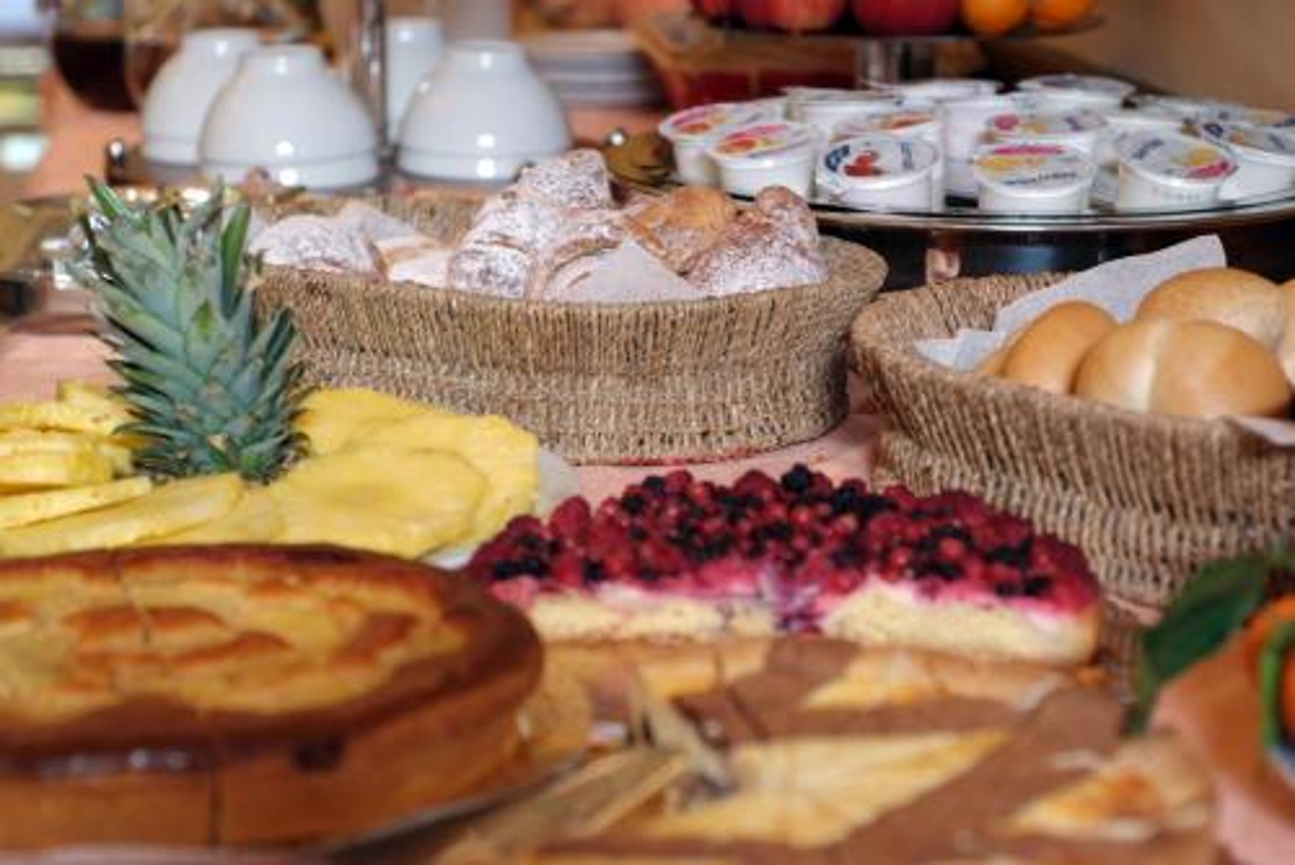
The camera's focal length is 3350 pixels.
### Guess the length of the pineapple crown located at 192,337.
About 0.15 m.

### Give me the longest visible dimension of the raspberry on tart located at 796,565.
About 0.25 m.

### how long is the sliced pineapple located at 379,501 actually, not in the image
About 0.09 m.

